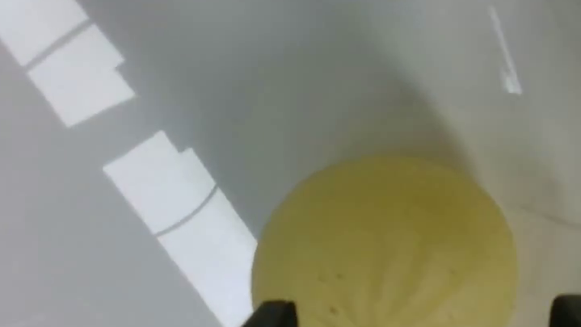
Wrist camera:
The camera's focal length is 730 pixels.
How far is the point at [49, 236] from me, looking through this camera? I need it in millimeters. 211 mm
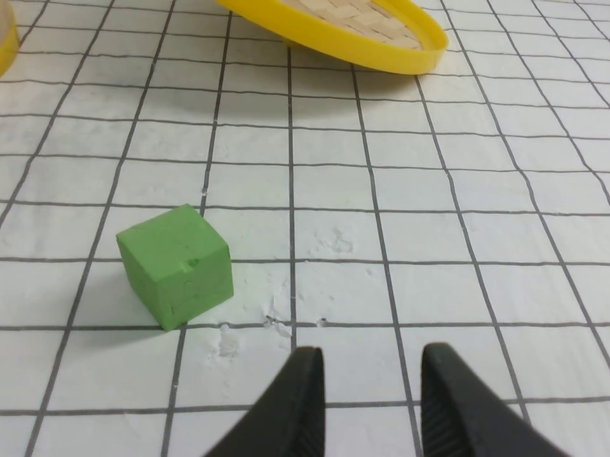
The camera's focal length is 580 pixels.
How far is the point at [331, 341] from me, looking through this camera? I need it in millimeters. 253 mm
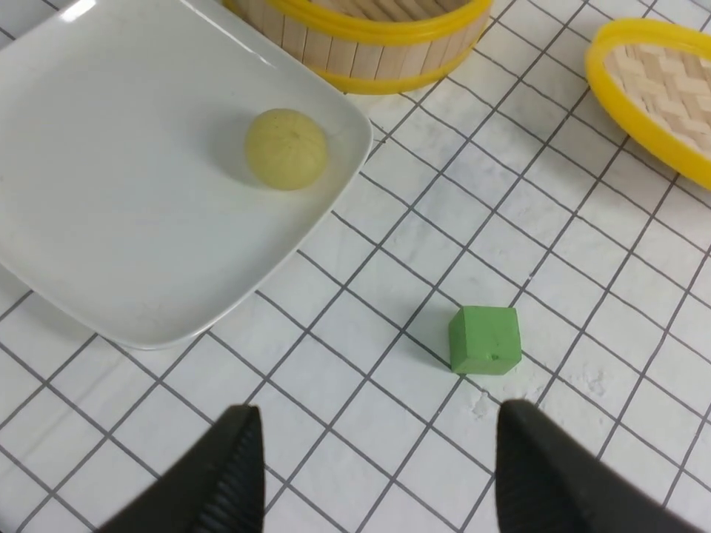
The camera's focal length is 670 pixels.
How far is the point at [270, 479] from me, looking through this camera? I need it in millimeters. 381 mm
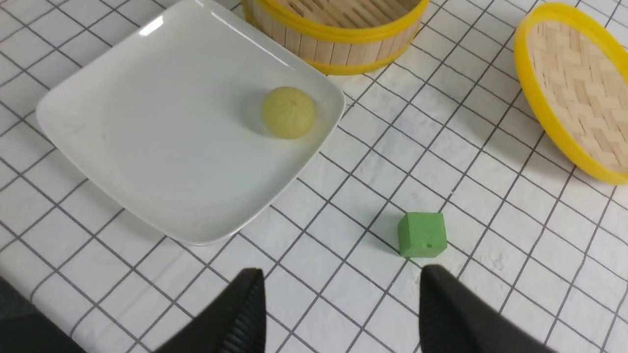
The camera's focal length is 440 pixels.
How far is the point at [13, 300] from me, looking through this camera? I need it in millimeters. 367 mm
